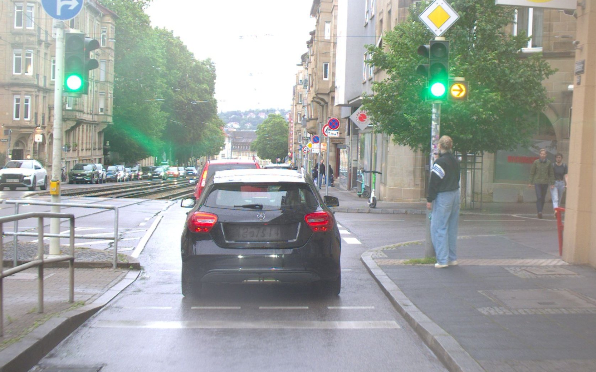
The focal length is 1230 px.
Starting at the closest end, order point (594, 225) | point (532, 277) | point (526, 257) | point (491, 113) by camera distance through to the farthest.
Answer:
1. point (532, 277)
2. point (594, 225)
3. point (526, 257)
4. point (491, 113)

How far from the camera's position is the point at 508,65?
35191 mm

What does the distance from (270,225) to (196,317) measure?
4.20 ft

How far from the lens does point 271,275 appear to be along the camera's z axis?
41.8ft

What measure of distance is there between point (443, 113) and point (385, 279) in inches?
745

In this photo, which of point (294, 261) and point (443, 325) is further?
point (294, 261)

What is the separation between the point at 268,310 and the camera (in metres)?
12.7

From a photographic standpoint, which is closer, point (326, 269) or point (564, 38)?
point (326, 269)

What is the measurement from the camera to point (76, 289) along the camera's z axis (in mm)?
12644

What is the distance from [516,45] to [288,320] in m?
24.7

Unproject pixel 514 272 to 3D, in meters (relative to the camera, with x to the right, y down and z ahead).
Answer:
(2.68, 1.07, 15.20)

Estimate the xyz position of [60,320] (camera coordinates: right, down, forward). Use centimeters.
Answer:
(-205, 115, 1059)

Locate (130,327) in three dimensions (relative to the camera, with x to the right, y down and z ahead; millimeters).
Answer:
(-1536, 1286, 11221)

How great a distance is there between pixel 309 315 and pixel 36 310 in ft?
8.95

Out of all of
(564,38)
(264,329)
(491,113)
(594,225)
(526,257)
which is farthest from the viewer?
(564,38)

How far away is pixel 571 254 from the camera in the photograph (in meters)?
17.2

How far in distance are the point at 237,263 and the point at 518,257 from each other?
5.99 meters

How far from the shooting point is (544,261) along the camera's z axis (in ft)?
54.7

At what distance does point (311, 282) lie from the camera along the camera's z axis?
12.8m

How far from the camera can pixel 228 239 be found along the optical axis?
12.9 meters

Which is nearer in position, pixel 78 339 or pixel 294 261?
pixel 78 339

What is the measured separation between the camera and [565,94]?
39.7 meters

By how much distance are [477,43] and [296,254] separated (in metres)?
24.6
